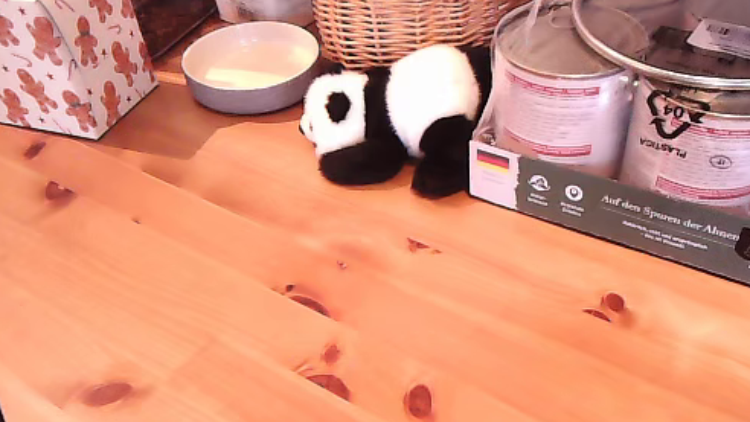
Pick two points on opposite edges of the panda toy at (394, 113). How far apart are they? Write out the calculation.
Actual size ≈ 14.2 cm
Edges: (304, 100), (474, 125)
Apparent size = √((474 - 304)² + (125 - 100)²) = 172 px
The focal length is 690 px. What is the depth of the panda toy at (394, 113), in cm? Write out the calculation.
Distance from the camera = focal length · actual size / apparent size = 690 · 14.2 / 172 = 57.0 cm
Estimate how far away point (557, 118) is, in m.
0.459
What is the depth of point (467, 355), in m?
0.437
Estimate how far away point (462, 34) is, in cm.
57.5
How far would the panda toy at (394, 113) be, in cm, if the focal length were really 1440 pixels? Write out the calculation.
Distance from the camera = focal length · actual size / apparent size = 1440 · 14.2 / 172 = 118.9 cm
